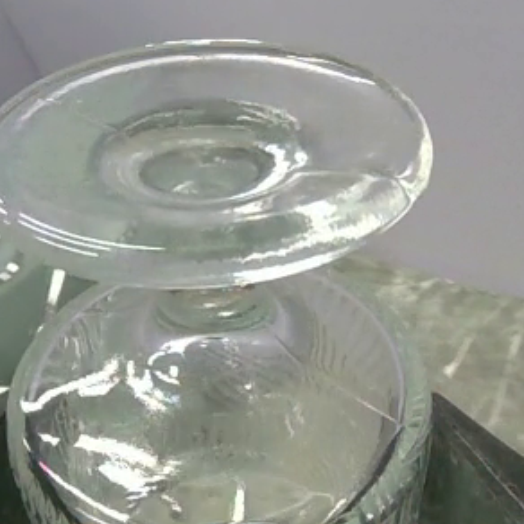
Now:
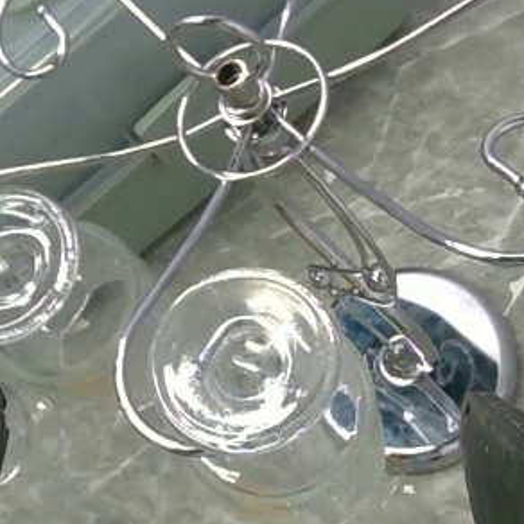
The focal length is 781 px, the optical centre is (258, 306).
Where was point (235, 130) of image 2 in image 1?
moved
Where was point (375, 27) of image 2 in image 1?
hidden
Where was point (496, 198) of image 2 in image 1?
hidden
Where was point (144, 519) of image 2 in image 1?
out of view
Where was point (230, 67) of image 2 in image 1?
moved
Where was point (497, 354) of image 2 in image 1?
out of view
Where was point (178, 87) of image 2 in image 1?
hidden
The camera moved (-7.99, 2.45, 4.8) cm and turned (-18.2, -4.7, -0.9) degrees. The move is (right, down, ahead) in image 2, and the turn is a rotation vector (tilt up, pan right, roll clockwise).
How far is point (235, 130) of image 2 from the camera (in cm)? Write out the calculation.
Match in image 1: it moved, so can't triangulate
Estimated depth ~ 28.2 cm
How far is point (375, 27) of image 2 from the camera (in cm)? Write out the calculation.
Match in image 1: hidden, so can't triangulate
Estimated depth ~ 64.0 cm
